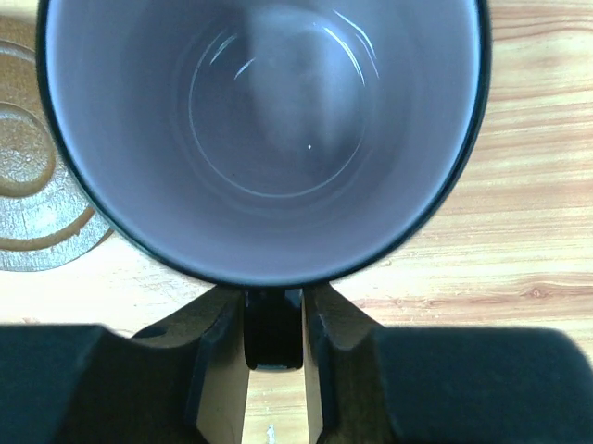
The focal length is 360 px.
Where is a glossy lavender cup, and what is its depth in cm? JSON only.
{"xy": [266, 142], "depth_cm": 14.6}
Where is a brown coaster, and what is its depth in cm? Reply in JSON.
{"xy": [50, 226], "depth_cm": 16.5}
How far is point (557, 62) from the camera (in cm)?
15.7
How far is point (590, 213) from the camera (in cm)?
17.4
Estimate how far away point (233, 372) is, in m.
0.097
